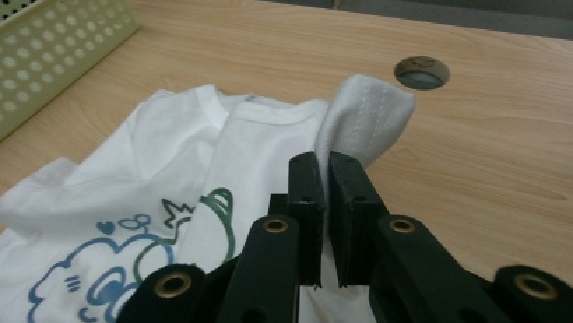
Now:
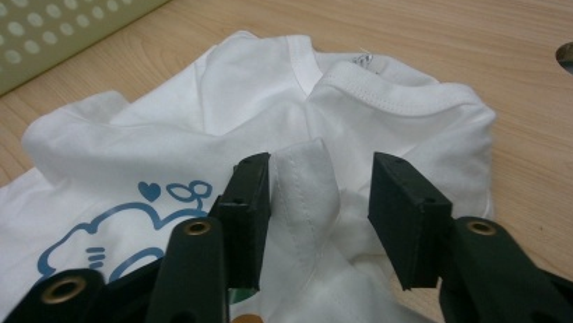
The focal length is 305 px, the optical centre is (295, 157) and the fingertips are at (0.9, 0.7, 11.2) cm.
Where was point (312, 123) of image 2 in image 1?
[220, 152]
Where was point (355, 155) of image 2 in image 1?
[250, 173]
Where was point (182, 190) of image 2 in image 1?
[130, 222]
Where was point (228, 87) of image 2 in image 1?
[154, 138]
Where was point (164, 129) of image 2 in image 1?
[107, 181]
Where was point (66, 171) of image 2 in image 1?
[36, 226]
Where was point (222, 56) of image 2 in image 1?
[146, 115]
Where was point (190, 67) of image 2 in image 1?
[123, 126]
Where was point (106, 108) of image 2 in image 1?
[59, 173]
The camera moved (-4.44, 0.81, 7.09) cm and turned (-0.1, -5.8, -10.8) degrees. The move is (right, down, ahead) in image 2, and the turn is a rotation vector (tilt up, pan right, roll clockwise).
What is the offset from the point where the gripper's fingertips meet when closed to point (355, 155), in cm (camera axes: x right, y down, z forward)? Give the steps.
In image 1: (250, 173)
Lens distortion: small
Without the rotation = (250, 173) rotated by (0.1, 5.8, 10.8) degrees = (279, 167)
Parallax in x = 279 - 355 = -76 px
Pixels from centre = 279 - 295 = -16 px
Depth = (focal length × move right - pixels from centre × move ahead) / parallax = (305 × (-4.44) - (-16) × 7.09) / (-76) = (-1354.2 - (-113.44)) / (-76) = -1240.76 / (-76) = 16.3 cm
Right of the camera = (x - centre x) × depth / focal length = (355 - 295) × 16.3 / 305 = 3.2 cm
Down from the camera = (y - centre y) × depth / focal length = (155 - 157) × 16.3 / 305 = -0.1 cm
Offset = (right, down, depth) - fingertips = (3.2, -0.1, 16.3) - (0.9, 0.7, 11.2) = (2.3, -0.8, 5.1) cm
Would the fingertips close on that exact spot? no
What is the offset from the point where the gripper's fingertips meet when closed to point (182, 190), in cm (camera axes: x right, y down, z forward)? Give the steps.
In image 1: (130, 222)
Lens distortion: small
Without the rotation = (130, 222) rotated by (0.1, 5.8, 10.8) degrees = (159, 191)
Parallax in x = 159 - 182 = -23 px
Pixels from centre = 159 - 295 = -136 px
Depth = (focal length × move right - pixels from centre × move ahead) / parallax = (305 × (-4.44) - (-136) × 7.09) / (-23) = (-1354.2 - (-964.24)) / (-23) = -389.96 / (-23) = 17.0 cm
Right of the camera = (x - centre x) × depth / focal length = (182 - 295) × 17.0 / 305 = -6.3 cm
Down from the camera = (y - centre y) × depth / focal length = (190 - 157) × 17.0 / 305 = 1.8 cm
Offset = (right, down, depth) - fingertips = (-6.3, 1.8, 17.0) - (0.9, 0.7, 11.2) = (-7.2, 1.1, 5.8) cm
Would the fingertips close on that exact spot? no
